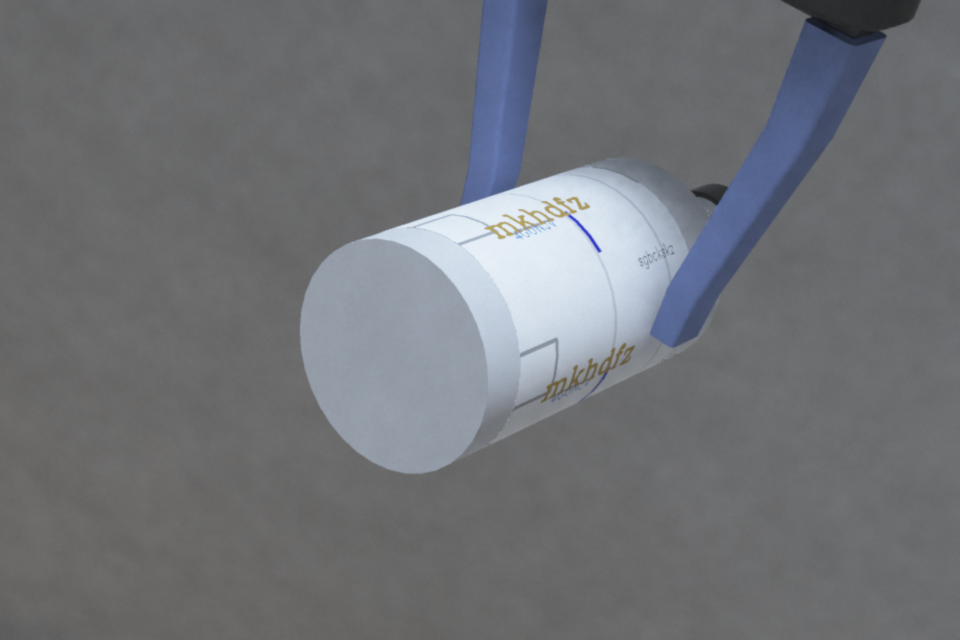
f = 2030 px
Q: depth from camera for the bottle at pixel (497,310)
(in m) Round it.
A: 0.56 meters
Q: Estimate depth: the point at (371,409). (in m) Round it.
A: 0.58 meters
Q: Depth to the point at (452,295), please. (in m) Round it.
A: 0.55 meters
